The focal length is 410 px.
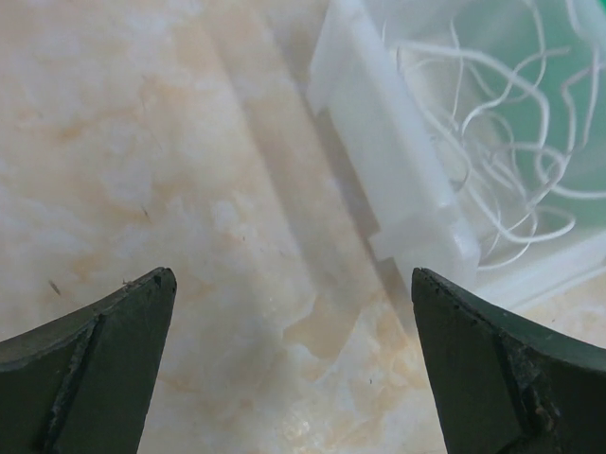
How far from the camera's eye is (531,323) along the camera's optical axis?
9.5 centimetres

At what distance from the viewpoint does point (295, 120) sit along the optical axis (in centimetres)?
23.7

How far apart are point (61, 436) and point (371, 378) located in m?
0.16

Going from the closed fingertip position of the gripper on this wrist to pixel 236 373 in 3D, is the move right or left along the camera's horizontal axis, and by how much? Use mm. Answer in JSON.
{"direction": "left", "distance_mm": 29}

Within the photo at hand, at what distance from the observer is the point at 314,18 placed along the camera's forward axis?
0.835 feet

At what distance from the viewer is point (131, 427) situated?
0.11 meters

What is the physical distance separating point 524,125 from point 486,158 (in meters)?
0.03

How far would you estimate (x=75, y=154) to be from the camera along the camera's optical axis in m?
0.21

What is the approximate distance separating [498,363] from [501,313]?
0.02 meters

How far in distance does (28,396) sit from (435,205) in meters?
0.13

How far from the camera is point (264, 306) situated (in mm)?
210

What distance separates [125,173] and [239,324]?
9.9 centimetres

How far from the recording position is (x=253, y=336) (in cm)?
20.6

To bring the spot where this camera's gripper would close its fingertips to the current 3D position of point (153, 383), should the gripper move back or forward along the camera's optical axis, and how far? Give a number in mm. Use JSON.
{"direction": "back", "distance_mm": 22}

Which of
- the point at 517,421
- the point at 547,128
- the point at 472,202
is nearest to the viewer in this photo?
the point at 517,421

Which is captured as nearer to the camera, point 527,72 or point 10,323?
point 10,323

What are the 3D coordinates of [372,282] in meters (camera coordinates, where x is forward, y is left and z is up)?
(0.223, -0.037, -0.030)

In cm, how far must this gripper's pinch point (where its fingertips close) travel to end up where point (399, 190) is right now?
6.6

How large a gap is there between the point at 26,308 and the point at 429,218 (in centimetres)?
18.8

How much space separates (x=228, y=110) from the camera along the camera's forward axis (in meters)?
0.23

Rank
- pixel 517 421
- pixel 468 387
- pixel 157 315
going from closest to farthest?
pixel 517 421 → pixel 468 387 → pixel 157 315

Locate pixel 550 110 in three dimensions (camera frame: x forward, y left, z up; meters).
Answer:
(0.217, -0.130, 0.061)

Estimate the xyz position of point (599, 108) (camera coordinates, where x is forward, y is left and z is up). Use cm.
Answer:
(19.3, -13.8, 5.5)

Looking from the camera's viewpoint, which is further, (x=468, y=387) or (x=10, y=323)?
(x=10, y=323)

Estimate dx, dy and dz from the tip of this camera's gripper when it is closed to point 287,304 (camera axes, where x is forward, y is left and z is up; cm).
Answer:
(6.3, 0.4, -2.1)

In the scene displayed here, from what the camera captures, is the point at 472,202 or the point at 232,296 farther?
the point at 472,202

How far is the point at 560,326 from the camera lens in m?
0.24
